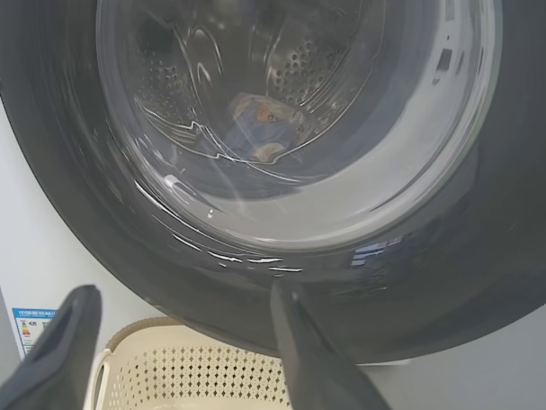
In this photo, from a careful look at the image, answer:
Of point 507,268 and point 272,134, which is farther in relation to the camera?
point 272,134

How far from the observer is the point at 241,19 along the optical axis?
42.0cm

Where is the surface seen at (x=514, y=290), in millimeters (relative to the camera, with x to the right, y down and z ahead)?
(157, 56, 316)

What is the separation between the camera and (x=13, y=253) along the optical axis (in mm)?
467

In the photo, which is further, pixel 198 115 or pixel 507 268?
pixel 198 115

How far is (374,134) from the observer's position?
1.550 ft

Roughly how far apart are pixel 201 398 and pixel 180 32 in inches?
16.87

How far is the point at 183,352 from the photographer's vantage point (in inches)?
20.67

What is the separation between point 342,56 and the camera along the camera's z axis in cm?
45.0

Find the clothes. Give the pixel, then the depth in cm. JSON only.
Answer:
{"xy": [254, 128], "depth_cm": 46.8}

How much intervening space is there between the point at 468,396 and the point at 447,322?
1.267 ft

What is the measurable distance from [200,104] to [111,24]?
11.6cm

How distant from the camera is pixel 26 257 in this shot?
18.63 inches

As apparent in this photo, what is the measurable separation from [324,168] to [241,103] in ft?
0.362

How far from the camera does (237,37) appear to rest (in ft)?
1.403

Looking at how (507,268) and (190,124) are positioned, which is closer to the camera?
(507,268)

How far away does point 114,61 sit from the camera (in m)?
0.388

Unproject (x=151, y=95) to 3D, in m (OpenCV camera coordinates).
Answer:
(-0.118, -0.108, 0.425)
